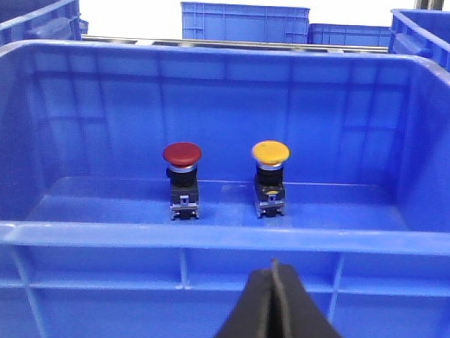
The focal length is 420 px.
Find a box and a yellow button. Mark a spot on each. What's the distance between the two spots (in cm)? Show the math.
Box: pixel (206, 22), depth ~ 143.7 cm
Yellow button: pixel (271, 153), depth ~ 43.4 cm
Difference in the image plane ~ 54.8 cm
Depth difference = 143.7 - 43.4 = 100.3 cm
Straight-line distance = sqrt(difference in the image plane**2 + depth difference**2) = sqrt(54.8**2 + 100.3**2) = 114.3 cm
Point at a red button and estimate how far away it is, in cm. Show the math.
Pixel: (181, 154)
Opposite edges: (163, 154), (200, 154)
Size in pixels = 200 - 163 = 37 px
True size ~ 3.6 cm
Distance = focal length * true size / size in pixels = 420 * 3.6 / 37 = 40.9 cm
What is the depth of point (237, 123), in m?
0.48
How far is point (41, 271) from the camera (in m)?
0.19
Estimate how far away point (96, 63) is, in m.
0.44
